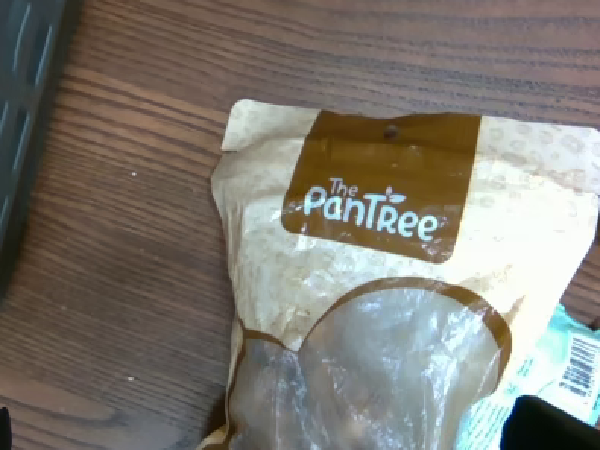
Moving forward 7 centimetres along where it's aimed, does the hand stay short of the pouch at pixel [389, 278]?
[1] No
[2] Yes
2
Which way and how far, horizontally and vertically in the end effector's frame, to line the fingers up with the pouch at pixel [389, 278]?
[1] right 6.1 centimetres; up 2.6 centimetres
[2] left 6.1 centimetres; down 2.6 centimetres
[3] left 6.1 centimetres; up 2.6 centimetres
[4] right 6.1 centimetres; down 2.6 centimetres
4
